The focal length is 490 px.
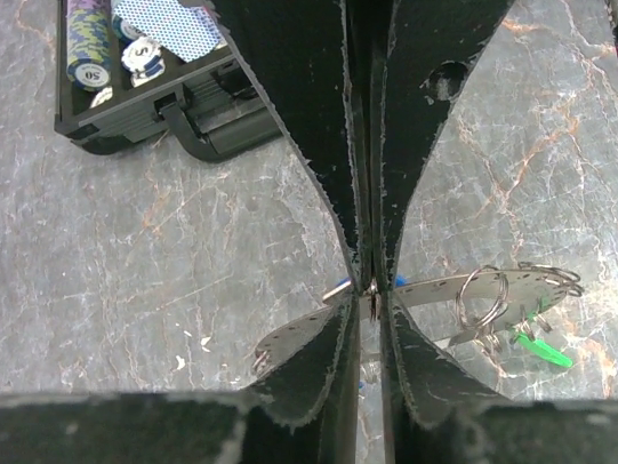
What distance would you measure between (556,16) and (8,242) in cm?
53.8

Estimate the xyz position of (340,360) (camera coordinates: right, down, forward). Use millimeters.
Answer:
(6, 25, 95)

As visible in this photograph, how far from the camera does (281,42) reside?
0.257 feet

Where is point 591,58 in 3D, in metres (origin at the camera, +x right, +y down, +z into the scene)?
(0.219, -0.135, 0.360)

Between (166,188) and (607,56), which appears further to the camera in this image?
(166,188)

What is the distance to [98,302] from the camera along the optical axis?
17.57 inches

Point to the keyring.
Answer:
[502,296]

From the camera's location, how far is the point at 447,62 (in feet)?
0.28

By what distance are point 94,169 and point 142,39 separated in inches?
5.23

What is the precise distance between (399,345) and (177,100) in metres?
0.37

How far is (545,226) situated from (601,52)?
0.503 feet

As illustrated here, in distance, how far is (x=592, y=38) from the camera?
36.6 cm

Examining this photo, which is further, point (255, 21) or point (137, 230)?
point (137, 230)

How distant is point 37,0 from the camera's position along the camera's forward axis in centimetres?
65.0

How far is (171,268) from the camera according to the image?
17.00 inches

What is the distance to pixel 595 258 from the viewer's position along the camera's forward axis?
308 mm

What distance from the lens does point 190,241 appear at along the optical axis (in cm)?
43.5

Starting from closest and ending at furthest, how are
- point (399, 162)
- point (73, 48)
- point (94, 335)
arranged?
point (399, 162) < point (94, 335) < point (73, 48)
